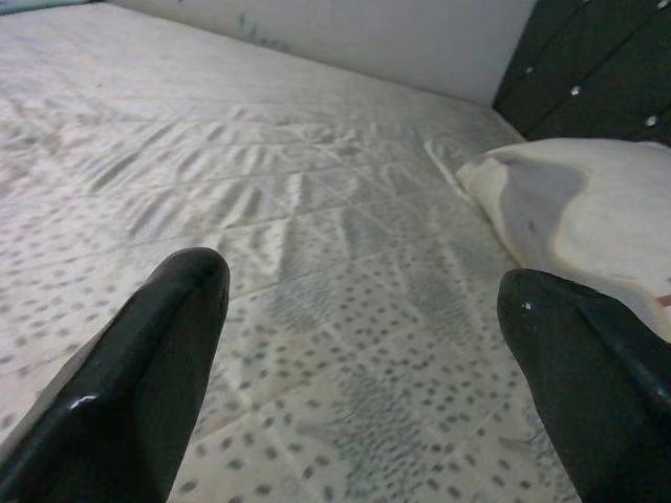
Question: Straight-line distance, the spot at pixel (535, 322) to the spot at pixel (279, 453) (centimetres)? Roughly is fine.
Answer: 22 cm

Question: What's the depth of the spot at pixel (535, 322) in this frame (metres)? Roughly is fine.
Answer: 0.09 m

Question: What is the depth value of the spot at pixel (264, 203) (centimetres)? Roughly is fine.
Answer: 51 cm

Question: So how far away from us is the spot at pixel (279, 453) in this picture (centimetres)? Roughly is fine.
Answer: 26 cm

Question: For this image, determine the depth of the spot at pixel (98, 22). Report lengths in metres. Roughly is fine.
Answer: 1.02 m

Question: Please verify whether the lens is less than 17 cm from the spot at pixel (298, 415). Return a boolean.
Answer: False

